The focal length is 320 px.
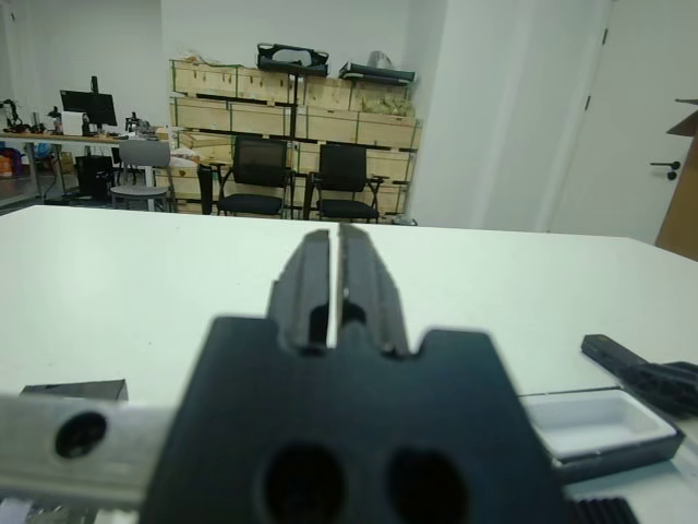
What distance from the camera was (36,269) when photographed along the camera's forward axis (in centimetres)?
38.8

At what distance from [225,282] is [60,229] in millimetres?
332

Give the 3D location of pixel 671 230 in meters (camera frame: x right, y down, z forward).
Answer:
(1.585, -0.156, 1.459)

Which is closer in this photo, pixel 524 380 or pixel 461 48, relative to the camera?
pixel 524 380

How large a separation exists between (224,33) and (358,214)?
5.702 feet

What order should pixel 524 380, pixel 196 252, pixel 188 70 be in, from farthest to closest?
pixel 188 70, pixel 196 252, pixel 524 380

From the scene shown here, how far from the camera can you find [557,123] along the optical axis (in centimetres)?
221.7

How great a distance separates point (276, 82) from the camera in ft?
6.949

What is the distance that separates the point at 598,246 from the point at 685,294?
0.683ft

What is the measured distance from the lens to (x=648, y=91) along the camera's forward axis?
1.680m

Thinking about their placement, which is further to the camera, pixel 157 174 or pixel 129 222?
pixel 157 174

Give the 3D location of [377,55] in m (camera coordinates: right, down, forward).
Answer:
(0.340, -1.587, 2.435)

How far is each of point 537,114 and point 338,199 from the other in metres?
1.482

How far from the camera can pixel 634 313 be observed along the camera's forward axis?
411 mm

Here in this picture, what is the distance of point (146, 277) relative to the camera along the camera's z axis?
0.391 meters

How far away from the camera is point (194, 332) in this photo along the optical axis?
304mm

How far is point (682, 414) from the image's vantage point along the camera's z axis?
0.251 metres

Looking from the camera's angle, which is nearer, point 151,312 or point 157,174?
point 151,312

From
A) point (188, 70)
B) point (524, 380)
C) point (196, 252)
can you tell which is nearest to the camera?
point (524, 380)

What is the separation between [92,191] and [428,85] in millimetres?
2741

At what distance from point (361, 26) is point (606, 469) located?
9.987 feet

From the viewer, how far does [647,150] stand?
1.687 m

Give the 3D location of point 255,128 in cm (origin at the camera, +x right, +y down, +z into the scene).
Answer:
(-52.7, -92.7, 219.3)
